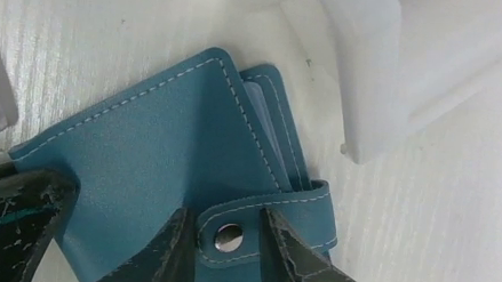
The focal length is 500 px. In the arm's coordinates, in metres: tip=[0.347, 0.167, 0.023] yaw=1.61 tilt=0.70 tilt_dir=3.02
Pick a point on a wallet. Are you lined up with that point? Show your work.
Wallet: pixel (150, 148)
Spot straight below the gripper: (225, 214)
Offset right in the image ≈ -0.022 m
Offset up in the image ≈ 0.020 m
Image right, in the arm's axes = (cos(yaw), sin(yaw)) = (cos(1.61), sin(1.61)) = (-0.039, 0.999)
Image up, in the arm's axes = (-sin(yaw), cos(yaw)) = (-0.999, -0.039)
Move = offset right × image right + offset up × image up = -0.022 × (-0.039, 0.999) + 0.020 × (-0.999, -0.039) = (-0.019, -0.023) m
New position = tip + move = (0.347, 0.167) + (-0.019, -0.023) = (0.328, 0.144) m
Length of the move = √((-0.019)² + (-0.023)²) = 0.030 m
Lined up (within 0.02 m)? 0.030 ≥ 0.02, so no
